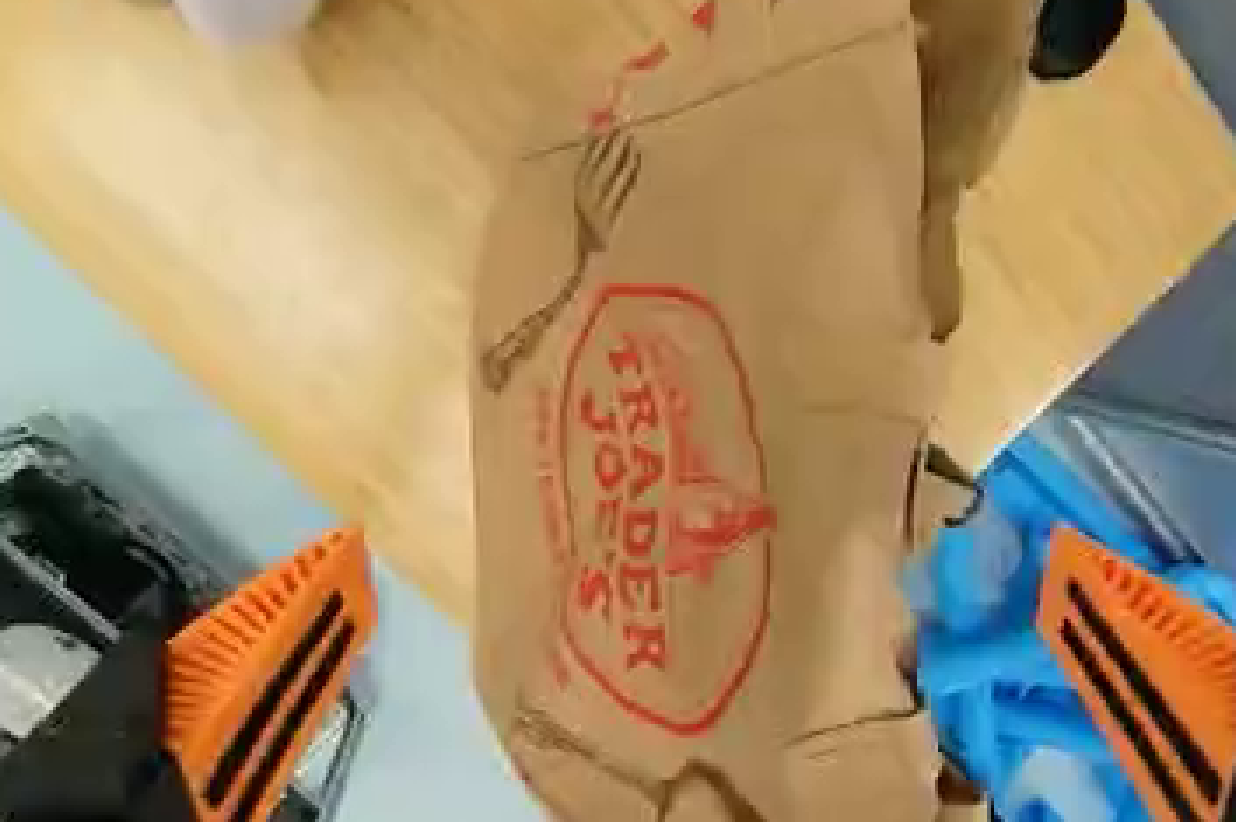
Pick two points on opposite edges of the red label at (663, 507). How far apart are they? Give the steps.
Actual size ~ 17.5 cm
Edge pixels: (663, 288), (663, 725)
Size in the image = 725 - 288 = 437 px
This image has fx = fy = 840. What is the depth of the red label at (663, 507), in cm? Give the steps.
Distance = focal length * actual size / size in the image = 840 * 17.5 / 437 = 33.6 cm
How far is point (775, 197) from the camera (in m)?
0.247
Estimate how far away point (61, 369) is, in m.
1.048
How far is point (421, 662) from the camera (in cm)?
119.7
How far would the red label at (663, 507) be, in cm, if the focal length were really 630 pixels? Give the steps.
Distance = focal length * actual size / size in the image = 630 * 17.5 / 437 = 25.2 cm
